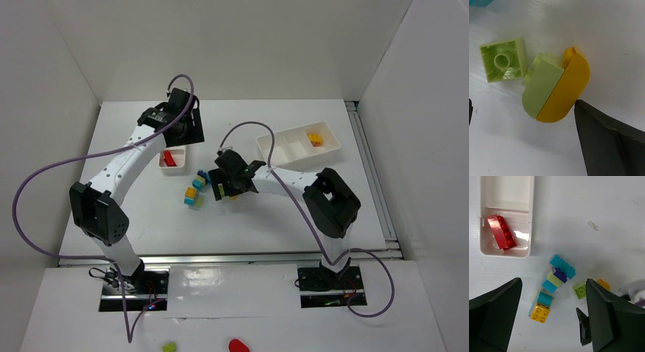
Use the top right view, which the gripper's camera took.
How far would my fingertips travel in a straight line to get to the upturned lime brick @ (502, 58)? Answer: 3.9 centimetres
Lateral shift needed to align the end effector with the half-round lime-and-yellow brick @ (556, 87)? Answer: 2.5 centimetres right
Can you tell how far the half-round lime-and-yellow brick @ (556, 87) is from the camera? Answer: 13.5 centimetres
